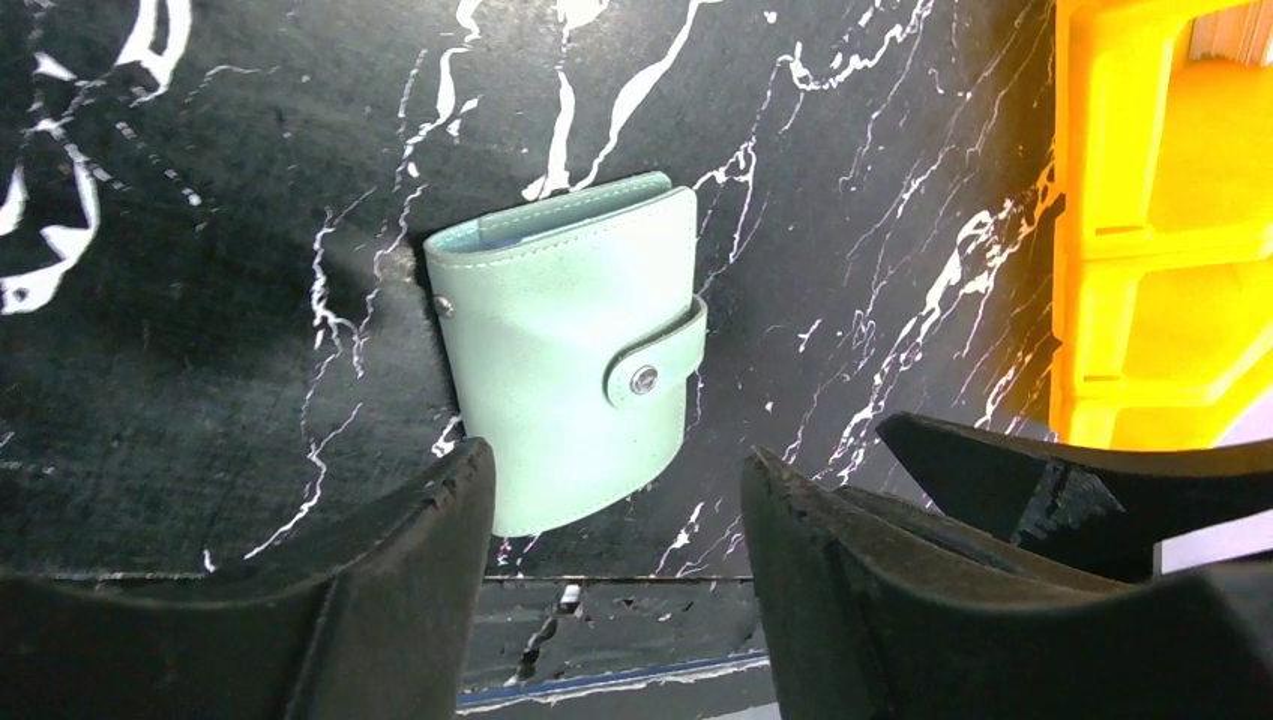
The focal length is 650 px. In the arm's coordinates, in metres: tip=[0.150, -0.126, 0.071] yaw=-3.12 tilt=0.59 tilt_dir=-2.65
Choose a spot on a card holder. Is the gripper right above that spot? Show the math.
Card holder: at (572, 314)
Spot straight below the gripper: (540, 358)
Error right in the picture ≈ 0.009 m
Error up in the picture ≈ 0.011 m
Picture right, in the arm's axes = (cos(yaw), sin(yaw)) = (cos(-3.12), sin(-3.12)) = (-1.000, -0.022)
Picture up, in the arm's axes = (-sin(yaw), cos(yaw)) = (0.022, -1.000)
Move = error right × picture right + error up × picture up = 0.009 × (-1.000, -0.022) + 0.011 × (0.022, -1.000) = (-0.009, -0.011) m
Target = tip + move = (0.150, -0.126) + (-0.009, -0.011) = (0.141, -0.137) m
Distance to move = √((-0.009)² + (-0.011)²) = 0.014 m
Lined up (within 0.02 m)? 0.014 < 0.02, so yes
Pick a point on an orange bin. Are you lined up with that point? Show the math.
Orange bin: at (1164, 258)
Spot straight below the gripper: (540, 358)
Error right in the picture ≈ 0.270 m
Error up in the picture ≈ -0.019 m (as if seen from straight overhead; perspective puts the point's pixel above the landing spot)
Picture right, in the arm's axes = (cos(yaw), sin(yaw)) = (cos(-3.12), sin(-3.12)) = (-1.000, -0.022)
Picture up, in the arm's axes = (-sin(yaw), cos(yaw)) = (0.022, -1.000)
Move = error right × picture right + error up × picture up = 0.270 × (-1.000, -0.022) + (-0.019) × (0.022, -1.000) = (-0.270, 0.013) m
Target = tip + move = (0.150, -0.126) + (-0.270, 0.013) = (-0.120, -0.113) m
Distance to move = √((-0.270)² + 0.013²) = 0.270 m
Lined up (within 0.02 m)? 0.270 ≥ 0.02, so no
